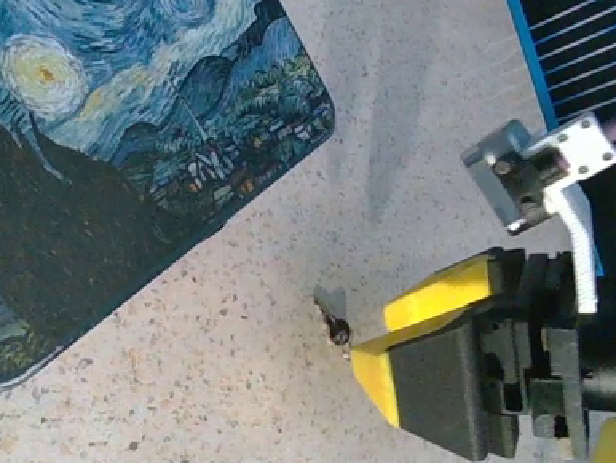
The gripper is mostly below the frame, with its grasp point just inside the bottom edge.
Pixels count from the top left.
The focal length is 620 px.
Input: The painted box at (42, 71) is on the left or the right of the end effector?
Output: Left
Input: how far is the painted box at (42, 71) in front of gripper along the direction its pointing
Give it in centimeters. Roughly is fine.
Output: Around 9 centimeters
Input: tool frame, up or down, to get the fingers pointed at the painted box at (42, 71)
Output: Up
